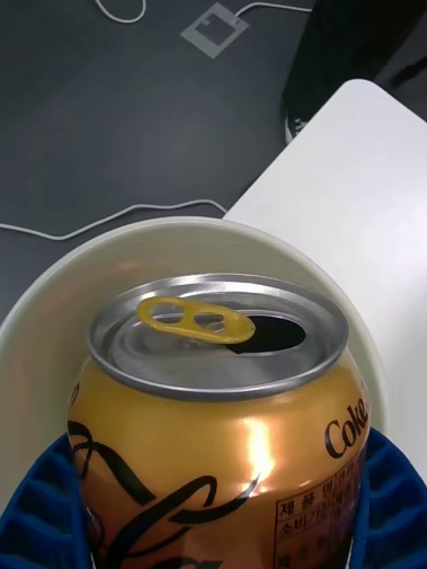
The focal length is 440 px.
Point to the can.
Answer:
[220,429]

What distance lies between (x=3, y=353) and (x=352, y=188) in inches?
19.30

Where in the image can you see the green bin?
(23, 304)

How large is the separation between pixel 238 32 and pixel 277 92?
0.918ft

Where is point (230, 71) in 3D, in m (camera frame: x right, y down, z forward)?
(0.060, -0.745, 1.541)

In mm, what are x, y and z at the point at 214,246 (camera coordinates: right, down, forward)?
(1, -22, 259)

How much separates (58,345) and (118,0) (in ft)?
5.481

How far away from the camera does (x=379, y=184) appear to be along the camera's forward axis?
1.925 feet

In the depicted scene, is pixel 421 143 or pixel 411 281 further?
pixel 421 143

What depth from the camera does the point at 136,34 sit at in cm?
153.3

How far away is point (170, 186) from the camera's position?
139.0 centimetres

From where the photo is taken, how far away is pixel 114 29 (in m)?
1.526

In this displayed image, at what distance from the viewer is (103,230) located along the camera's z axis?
4.318 ft

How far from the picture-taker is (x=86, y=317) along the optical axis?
0.264 metres

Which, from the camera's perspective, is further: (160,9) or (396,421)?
(160,9)

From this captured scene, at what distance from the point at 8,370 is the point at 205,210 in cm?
119.4

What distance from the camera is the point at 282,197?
55.2cm

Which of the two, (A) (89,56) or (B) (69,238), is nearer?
(B) (69,238)

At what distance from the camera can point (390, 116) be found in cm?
62.9
